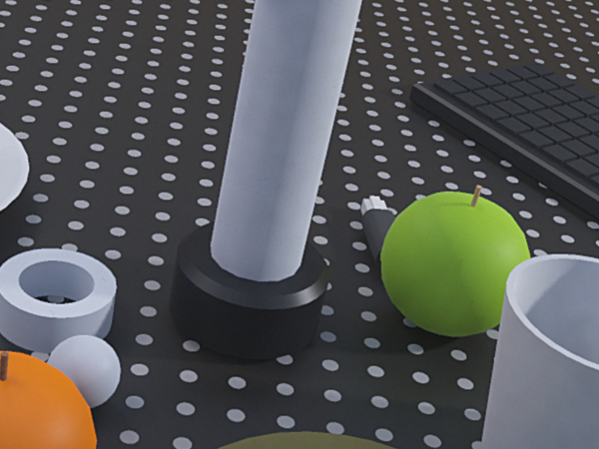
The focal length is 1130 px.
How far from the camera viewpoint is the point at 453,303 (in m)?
0.50

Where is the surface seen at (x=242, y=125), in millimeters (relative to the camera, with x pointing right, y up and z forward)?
(-23, 40, 457)

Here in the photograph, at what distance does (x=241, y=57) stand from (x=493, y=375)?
15.05 inches

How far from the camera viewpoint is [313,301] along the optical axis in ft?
1.61

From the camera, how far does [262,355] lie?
0.49 metres

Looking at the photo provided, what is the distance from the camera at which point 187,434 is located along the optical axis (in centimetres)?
44.7

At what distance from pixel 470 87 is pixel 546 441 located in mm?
374

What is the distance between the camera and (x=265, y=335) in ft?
1.59

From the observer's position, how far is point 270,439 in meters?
0.43

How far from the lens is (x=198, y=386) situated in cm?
47.3

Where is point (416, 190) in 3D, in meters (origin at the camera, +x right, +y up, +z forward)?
(0.068, 0.020, 0.659)

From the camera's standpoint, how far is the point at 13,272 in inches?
19.03

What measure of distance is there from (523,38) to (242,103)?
1.685ft

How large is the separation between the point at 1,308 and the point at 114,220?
0.11 metres

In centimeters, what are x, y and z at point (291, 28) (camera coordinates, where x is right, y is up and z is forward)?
(-0.3, 7.4, 42.6)

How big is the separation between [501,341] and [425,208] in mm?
97

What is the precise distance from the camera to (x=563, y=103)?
77.3 cm
